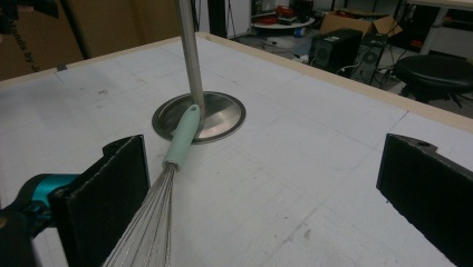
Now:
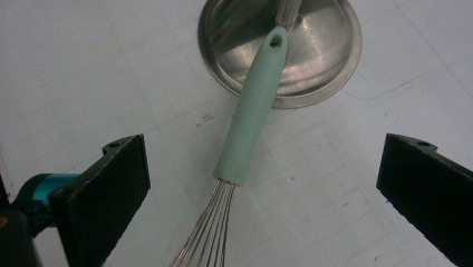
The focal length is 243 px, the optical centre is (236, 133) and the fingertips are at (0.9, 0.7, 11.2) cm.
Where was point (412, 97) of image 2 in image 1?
[280, 125]
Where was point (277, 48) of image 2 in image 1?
[194, 110]
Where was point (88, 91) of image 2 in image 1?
[80, 158]
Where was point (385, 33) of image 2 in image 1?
[258, 106]
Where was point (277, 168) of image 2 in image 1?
[207, 170]
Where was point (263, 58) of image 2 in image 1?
[187, 114]
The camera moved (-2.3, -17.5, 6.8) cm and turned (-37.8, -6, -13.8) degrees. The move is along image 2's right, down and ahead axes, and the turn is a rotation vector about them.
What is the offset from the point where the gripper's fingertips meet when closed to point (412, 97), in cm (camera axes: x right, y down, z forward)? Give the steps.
In image 1: (280, 125)
Lens distortion: small
With the camera's turn undone = (280, 125) rotated by (37.8, 6, 13.8) degrees = (349, -50)
Shift in y = -50 - 97 = -147 px
Pixels from centre = -50 - 133 = -183 px
Depth = (focal length * move down - pixels from centre * move ahead) / shift = (243 * (-17.5) - (-183) * 6.8) / (-147) = (-4252.5 - (-1244.4)) / (-147) = -3008.1 / (-147) = 20.5 cm
Right of the camera ≈ 15.0 cm
Down from the camera ≈ -3.1 cm
From the fingertips = (right, down, depth) - fingertips = (15.0, -3.1, 20.5) - (0.9, 0.7, 11.2) = (14.1, -3.8, 9.3) cm
If I closed now, would that point be between the fingertips? no
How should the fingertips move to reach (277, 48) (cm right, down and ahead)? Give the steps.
In image 1: (194, 110)
Lens distortion: small
With the camera's turn undone = (194, 110) rotated by (37.8, 6, 13.8) degrees = (244, -103)
Shift in y = -103 - 48 = -151 px
Pixels from centre = -103 - 133 = -236 px
Depth = (focal length * move down - pixels from centre * move ahead) / shift = (243 * (-17.5) - (-236) * 6.8) / (-151) = (-4252.5 - (-1604.8)) / (-151) = -2647.7 / (-151) = 17.5 cm
Right of the camera = (x - centre x) * depth / focal length = (277 - 236) * 17.5 / 243 = 3.0 cm
Down from the camera = (y - centre y) * depth / focal length = (48 - 133) * 17.5 / 243 = -6.1 cm
From the fingertips = (right, down, depth) - fingertips = (3.0, -6.1, 17.5) - (0.9, 0.7, 11.2) = (2.1, -6.8, 6.3) cm
If I closed now, would that point be between the fingertips? no
